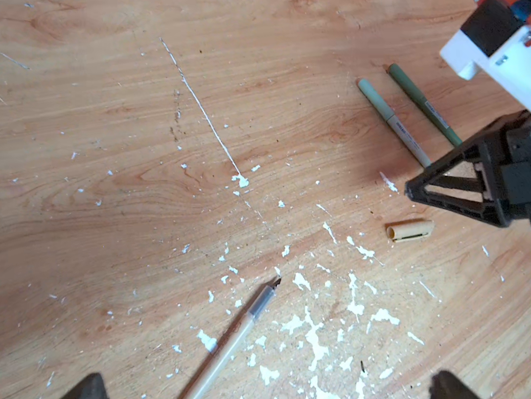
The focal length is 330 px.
- Would packing the dark green pen at (x=394, y=70) away shrink the tally of items right of the gripper in the camera's view?
= yes
- If the dark green pen at (x=394, y=70) and the beige pen at (x=244, y=325) got mixed up and traded places, where would the beige pen at (x=244, y=325) sit relative to the dark green pen at (x=394, y=70) afterward, left or right?
= right
- In a nearest-first ordering of the beige pen at (x=244, y=325) and the dark green pen at (x=394, y=70) by distance from the camera, would placing the dark green pen at (x=394, y=70) second be correct or wrong?
= correct
